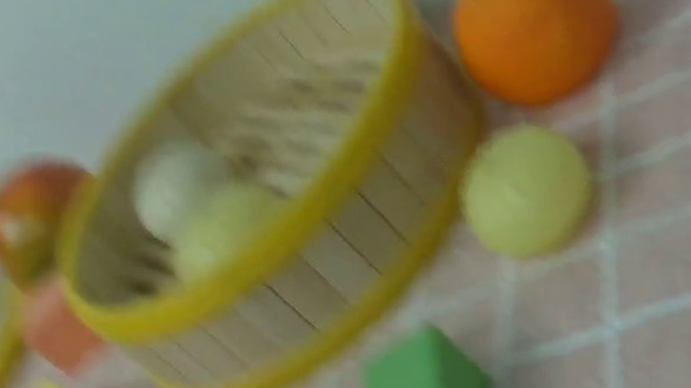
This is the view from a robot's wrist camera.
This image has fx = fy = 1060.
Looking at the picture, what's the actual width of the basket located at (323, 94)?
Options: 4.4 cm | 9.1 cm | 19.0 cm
19.0 cm
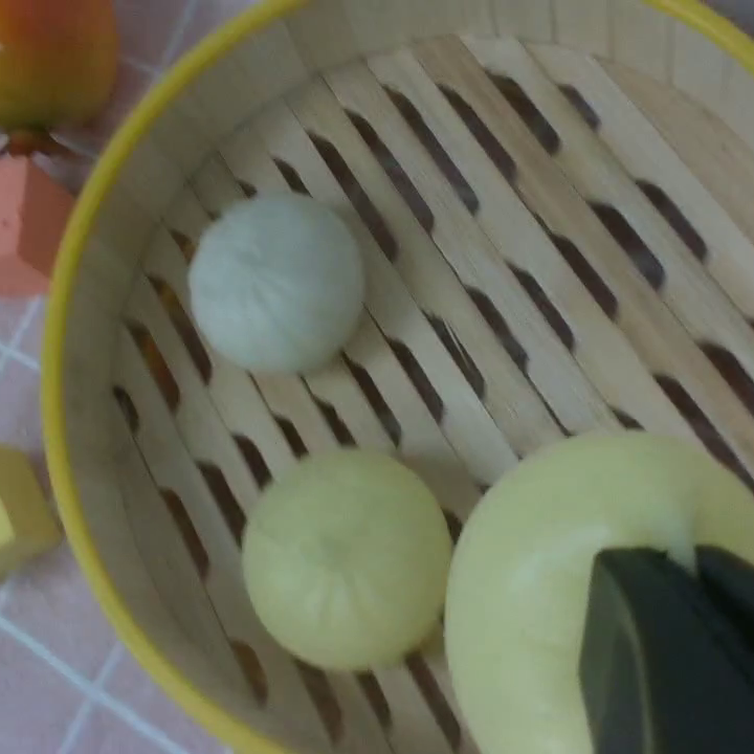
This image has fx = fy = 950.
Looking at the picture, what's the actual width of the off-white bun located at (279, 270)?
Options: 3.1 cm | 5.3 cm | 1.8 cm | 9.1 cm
5.3 cm
